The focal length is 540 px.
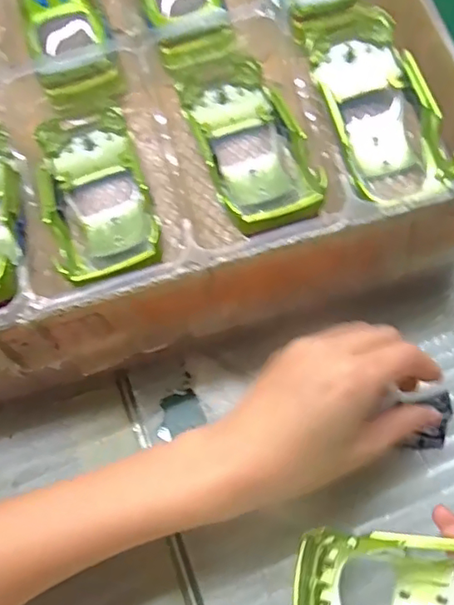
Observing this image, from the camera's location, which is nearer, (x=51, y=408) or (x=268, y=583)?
(x=268, y=583)

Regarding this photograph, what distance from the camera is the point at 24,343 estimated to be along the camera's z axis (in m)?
0.270

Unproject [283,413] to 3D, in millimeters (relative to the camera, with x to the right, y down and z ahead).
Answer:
(26, 51, 246)

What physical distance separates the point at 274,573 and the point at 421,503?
9.0 cm

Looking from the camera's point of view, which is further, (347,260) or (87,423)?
(87,423)

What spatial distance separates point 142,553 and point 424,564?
156mm

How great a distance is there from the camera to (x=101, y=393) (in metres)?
0.343

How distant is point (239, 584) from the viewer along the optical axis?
0.285 meters

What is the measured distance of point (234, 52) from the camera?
0.361 m

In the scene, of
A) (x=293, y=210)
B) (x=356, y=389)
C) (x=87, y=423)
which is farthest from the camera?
(x=87, y=423)

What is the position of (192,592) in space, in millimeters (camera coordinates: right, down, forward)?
(-19, 160, 287)

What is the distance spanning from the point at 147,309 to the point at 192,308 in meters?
0.022

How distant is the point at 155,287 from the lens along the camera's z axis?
263 mm

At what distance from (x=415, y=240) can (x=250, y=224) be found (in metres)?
0.085

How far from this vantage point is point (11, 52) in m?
0.374

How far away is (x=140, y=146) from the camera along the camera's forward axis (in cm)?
35.2

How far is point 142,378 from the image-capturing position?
345mm

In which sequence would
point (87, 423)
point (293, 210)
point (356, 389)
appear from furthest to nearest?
point (87, 423) > point (293, 210) > point (356, 389)

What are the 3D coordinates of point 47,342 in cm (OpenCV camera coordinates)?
(-8.5, 2.0, 26.8)

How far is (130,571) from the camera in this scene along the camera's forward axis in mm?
302

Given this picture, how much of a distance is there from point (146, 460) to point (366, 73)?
0.849ft

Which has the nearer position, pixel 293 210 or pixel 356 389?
pixel 356 389

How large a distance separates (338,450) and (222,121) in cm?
20.6
